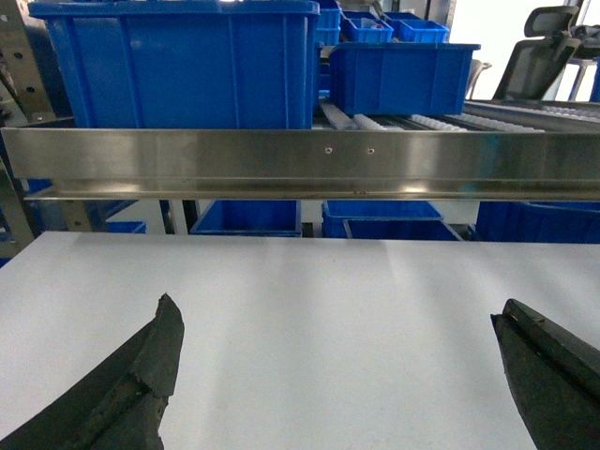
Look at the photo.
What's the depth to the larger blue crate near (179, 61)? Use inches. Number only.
18.8
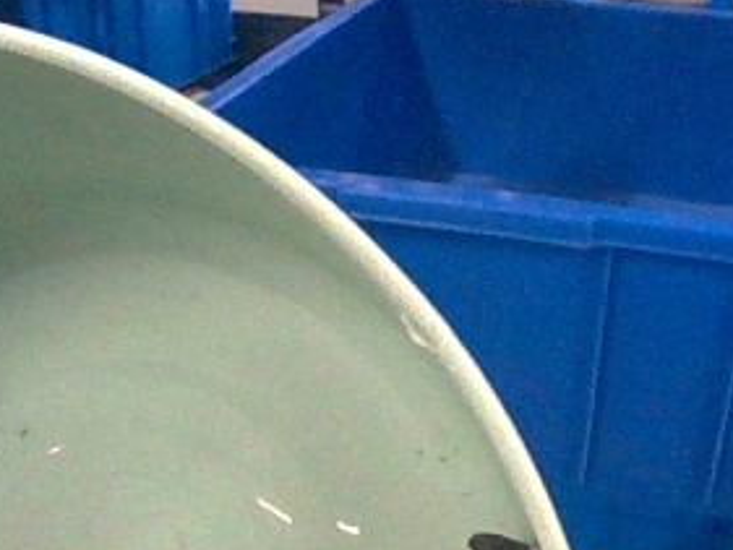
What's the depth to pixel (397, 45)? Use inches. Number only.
36.3
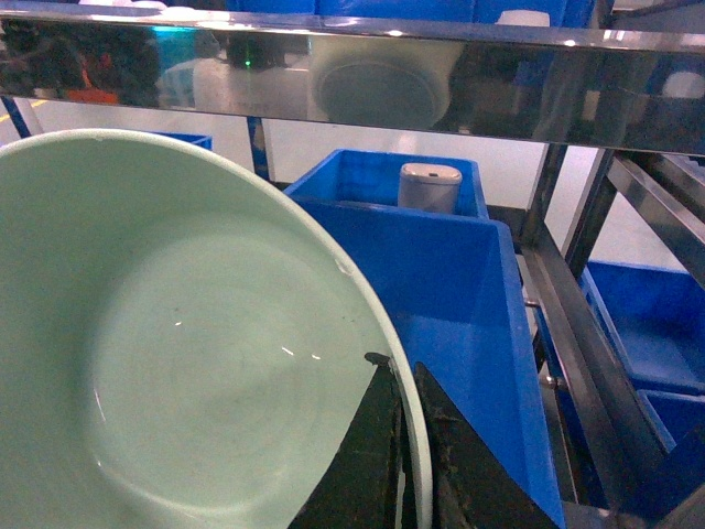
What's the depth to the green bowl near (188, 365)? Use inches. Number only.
4.8
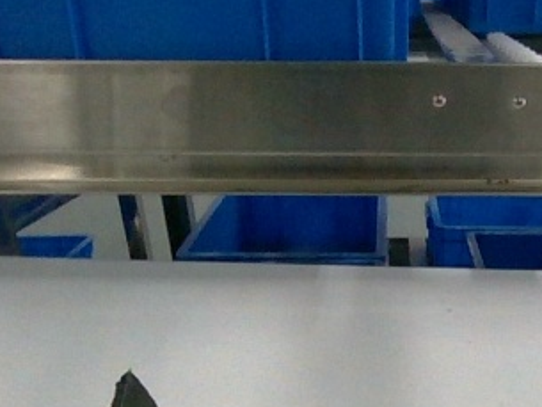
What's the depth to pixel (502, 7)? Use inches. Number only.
37.9
